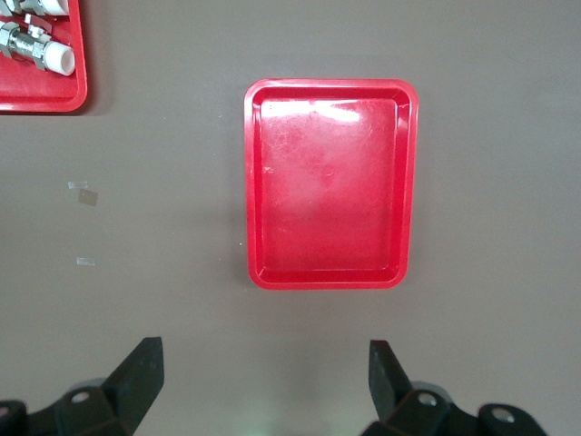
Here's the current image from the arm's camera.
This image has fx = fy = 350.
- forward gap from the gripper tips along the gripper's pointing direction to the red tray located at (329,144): 419 mm
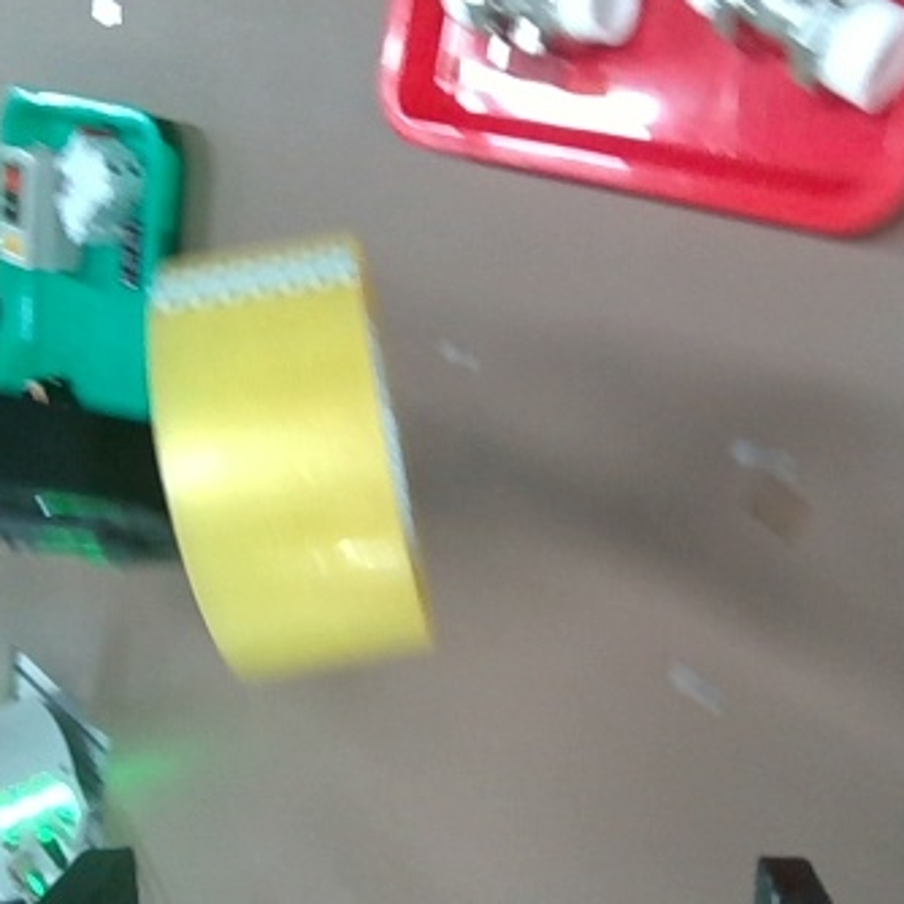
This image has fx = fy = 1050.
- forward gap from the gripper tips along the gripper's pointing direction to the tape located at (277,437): 88 mm
